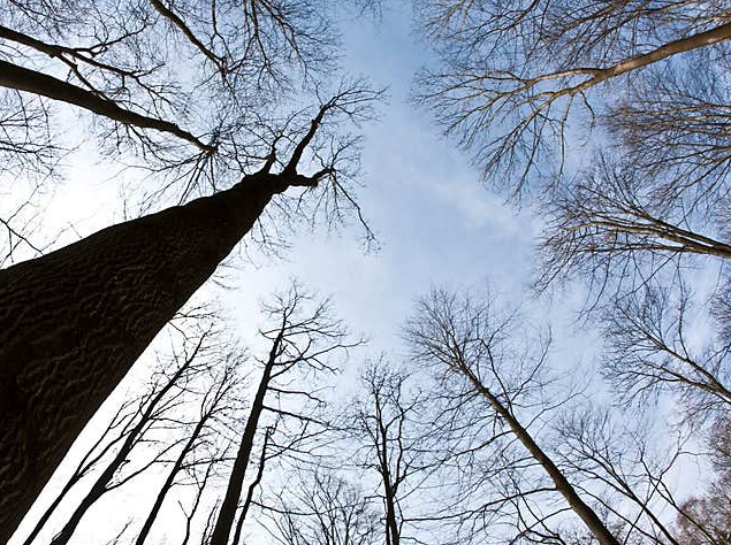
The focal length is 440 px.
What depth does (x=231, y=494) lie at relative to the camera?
649cm

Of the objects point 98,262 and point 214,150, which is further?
point 214,150

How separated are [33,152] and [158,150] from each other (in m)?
1.51

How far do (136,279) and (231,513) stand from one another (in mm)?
5445

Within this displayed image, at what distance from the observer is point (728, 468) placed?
9.68 m

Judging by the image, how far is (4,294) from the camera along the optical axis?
184cm

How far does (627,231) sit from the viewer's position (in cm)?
749

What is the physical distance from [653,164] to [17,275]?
313 inches

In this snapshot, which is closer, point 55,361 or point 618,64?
point 55,361

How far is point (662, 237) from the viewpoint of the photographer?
23.9 feet

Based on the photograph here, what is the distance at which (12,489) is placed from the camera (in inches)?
57.8

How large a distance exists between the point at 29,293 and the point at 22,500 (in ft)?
2.95

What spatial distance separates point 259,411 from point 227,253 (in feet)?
17.7

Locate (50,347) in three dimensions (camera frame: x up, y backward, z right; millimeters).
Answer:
(-329, -1778, -1391)

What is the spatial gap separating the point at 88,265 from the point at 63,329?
48cm

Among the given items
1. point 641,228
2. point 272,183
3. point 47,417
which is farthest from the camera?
point 641,228

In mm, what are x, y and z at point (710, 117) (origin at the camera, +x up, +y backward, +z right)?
(2069, -6406, 4527)

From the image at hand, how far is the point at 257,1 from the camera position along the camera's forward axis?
17.6 feet

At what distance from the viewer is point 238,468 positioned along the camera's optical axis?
6.86 m

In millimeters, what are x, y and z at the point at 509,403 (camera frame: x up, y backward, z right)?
(-2566, -9002, 2743)

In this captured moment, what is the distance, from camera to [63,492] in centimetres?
776

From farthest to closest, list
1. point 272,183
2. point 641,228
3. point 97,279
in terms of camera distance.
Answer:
point 641,228 → point 272,183 → point 97,279

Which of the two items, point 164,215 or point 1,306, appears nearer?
point 1,306
